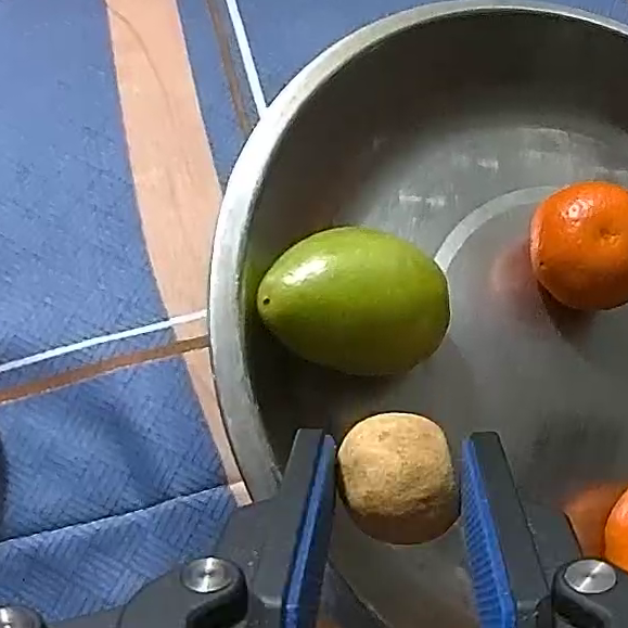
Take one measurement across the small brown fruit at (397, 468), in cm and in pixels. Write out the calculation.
Real span: about 2.5 cm
Opposite edges: (389, 412), (408, 546)
Span in the image = sqrt((408 - 389)^2 + (546 - 412)^2) = 135 px
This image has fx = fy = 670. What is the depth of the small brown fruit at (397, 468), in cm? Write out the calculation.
Distance = focal length * real span / span in the image = 670 * 2.5 / 135 = 12.4 cm
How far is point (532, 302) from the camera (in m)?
0.208
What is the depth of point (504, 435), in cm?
18.7
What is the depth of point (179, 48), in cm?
21.2
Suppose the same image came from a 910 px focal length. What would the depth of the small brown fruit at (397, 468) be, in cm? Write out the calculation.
Distance = focal length * real span / span in the image = 910 * 2.5 / 135 = 16.9 cm
